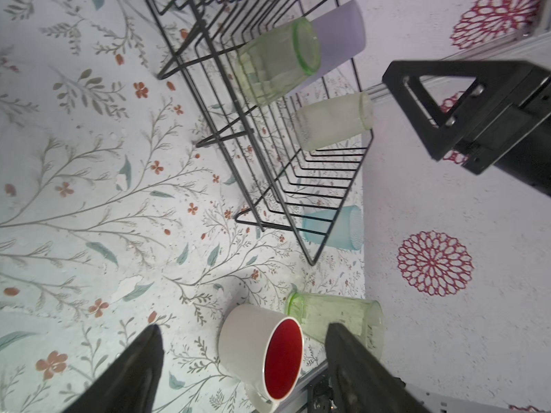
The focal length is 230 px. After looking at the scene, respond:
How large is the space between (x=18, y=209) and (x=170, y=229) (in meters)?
0.13

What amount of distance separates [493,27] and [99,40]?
0.87 metres

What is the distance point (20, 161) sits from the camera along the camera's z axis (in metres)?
0.16

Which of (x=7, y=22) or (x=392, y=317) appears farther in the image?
(x=392, y=317)

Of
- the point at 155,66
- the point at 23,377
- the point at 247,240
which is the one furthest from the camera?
the point at 247,240

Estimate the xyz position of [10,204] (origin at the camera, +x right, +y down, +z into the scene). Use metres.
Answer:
(-0.200, -0.002, 0.151)

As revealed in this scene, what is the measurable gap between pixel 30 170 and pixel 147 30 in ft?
0.62

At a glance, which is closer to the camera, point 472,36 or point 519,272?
point 519,272

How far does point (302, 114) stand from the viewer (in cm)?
42.7

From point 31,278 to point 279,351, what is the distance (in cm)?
28.7

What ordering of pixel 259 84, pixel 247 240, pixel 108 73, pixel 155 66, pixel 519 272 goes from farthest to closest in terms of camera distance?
pixel 519 272
pixel 247 240
pixel 259 84
pixel 155 66
pixel 108 73

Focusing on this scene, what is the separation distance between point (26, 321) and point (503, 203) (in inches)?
35.66

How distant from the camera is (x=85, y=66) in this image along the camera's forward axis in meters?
0.20

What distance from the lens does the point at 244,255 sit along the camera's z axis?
0.35 m

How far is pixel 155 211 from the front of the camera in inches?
9.49

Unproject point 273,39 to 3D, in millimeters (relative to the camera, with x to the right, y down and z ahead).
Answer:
(-3, -194, 286)

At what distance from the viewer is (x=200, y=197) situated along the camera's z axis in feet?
0.95

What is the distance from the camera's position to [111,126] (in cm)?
21.0

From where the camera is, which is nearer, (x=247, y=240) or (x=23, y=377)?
(x=23, y=377)

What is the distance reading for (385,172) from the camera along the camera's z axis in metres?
0.83

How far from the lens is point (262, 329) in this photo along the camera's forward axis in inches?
10.61

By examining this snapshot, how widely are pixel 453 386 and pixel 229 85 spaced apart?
0.86 meters

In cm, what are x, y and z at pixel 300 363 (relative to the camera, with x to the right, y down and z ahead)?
(3.0, 18.8, 30.3)
